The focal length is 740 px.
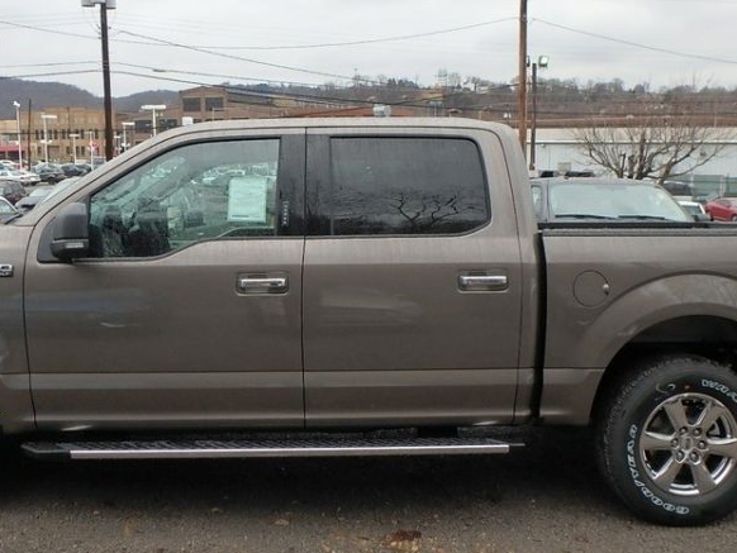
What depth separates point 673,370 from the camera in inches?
147

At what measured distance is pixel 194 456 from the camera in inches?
139

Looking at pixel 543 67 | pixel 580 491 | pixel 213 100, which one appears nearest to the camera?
pixel 580 491

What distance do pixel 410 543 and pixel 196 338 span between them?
4.62 feet

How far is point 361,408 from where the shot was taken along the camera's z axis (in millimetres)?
3676

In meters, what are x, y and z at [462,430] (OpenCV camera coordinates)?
(0.48, 0.78, 3.83)

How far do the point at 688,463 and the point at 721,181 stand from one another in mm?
54152

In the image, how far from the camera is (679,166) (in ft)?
184

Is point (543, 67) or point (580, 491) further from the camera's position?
point (543, 67)

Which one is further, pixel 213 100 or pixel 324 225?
pixel 213 100

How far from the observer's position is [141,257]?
3541 millimetres

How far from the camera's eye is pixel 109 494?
13.3 ft

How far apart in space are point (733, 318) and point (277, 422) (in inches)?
90.0

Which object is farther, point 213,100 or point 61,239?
point 213,100

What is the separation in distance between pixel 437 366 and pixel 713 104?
4654 centimetres

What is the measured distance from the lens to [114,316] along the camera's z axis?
3.51 m

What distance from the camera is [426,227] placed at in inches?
144

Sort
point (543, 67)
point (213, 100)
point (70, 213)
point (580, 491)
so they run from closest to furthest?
point (70, 213)
point (580, 491)
point (213, 100)
point (543, 67)

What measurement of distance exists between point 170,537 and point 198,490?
545 millimetres

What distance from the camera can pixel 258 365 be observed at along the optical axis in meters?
3.59

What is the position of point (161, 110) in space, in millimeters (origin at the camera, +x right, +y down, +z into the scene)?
(-6401, -5130, 22283)

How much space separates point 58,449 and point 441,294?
6.54 feet

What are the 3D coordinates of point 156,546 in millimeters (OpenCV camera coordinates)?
(-999, 1263, 3500)
